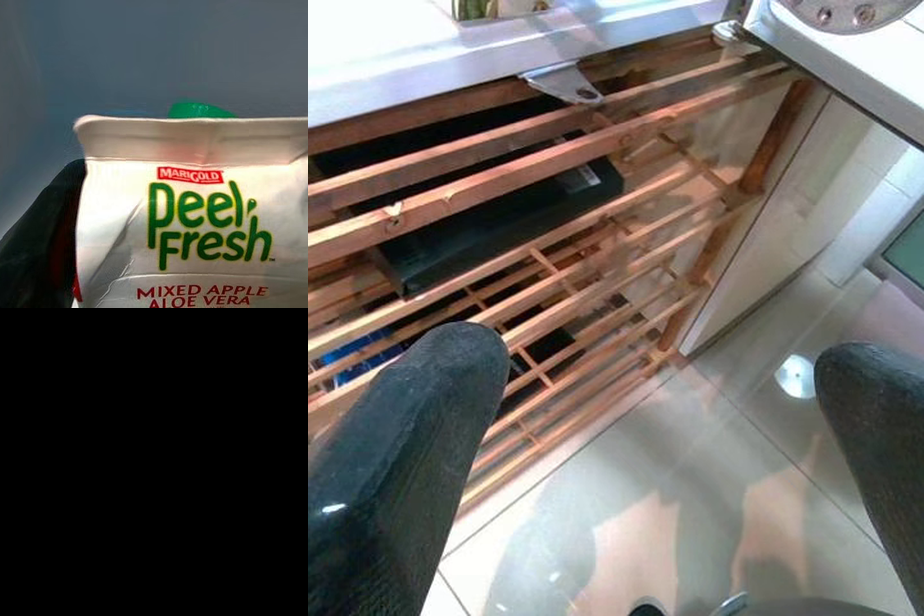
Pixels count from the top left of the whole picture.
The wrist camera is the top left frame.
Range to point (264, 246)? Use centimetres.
6.3
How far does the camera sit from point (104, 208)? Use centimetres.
6.3
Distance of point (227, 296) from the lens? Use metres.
0.069
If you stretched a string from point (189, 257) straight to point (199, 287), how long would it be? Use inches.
0.4
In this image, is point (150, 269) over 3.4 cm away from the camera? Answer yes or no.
yes
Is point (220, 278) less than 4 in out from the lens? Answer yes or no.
yes
